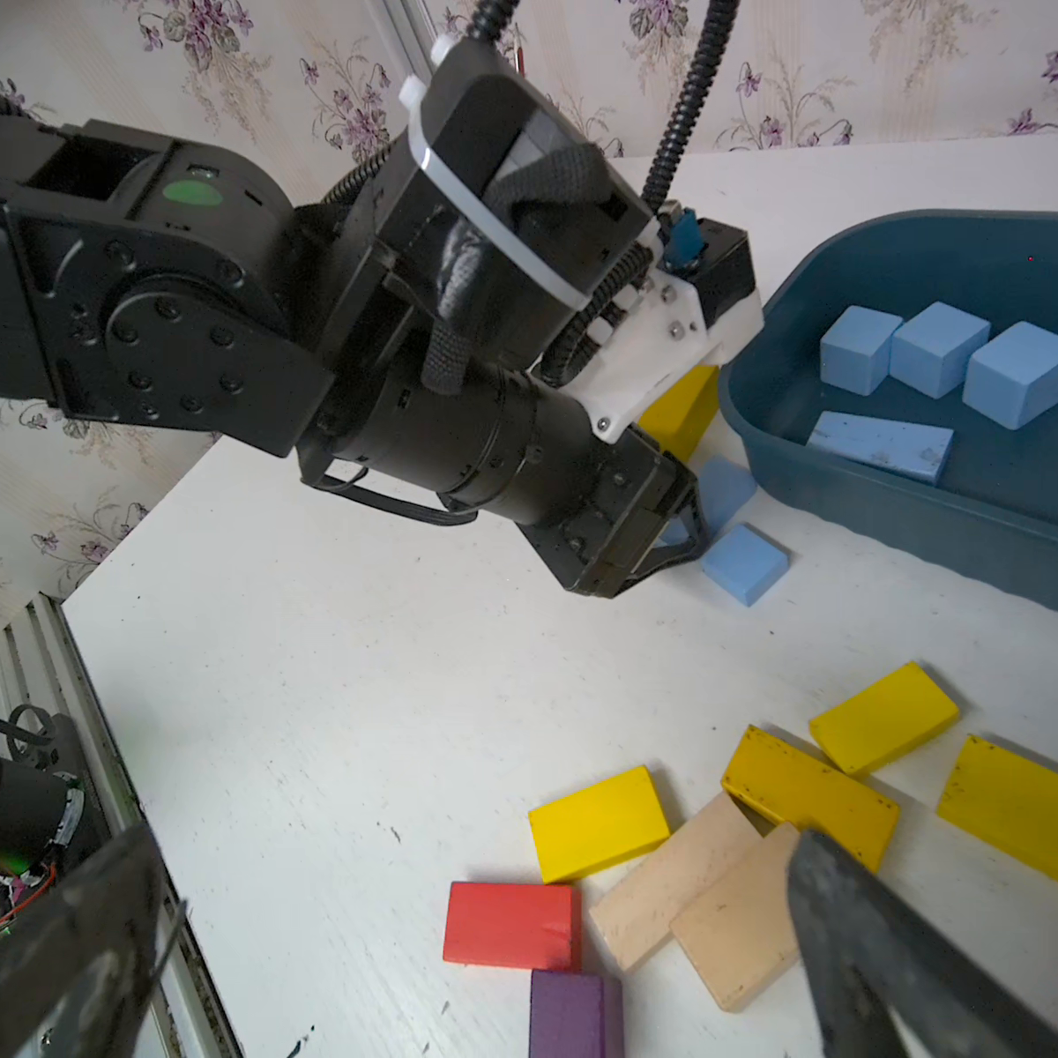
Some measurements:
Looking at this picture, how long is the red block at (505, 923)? around 6.1 cm
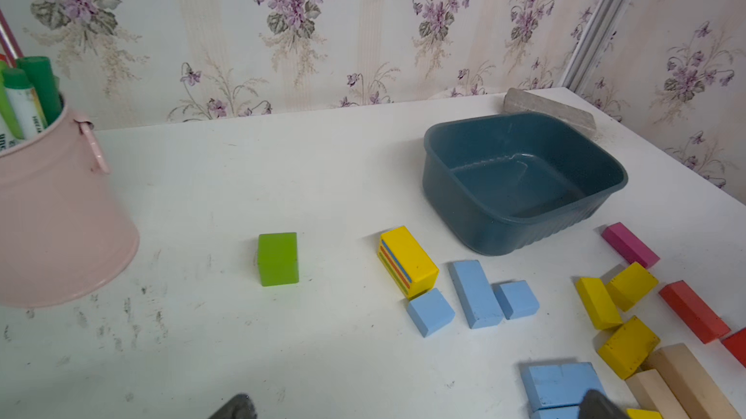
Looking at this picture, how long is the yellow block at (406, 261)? around 6.3 cm
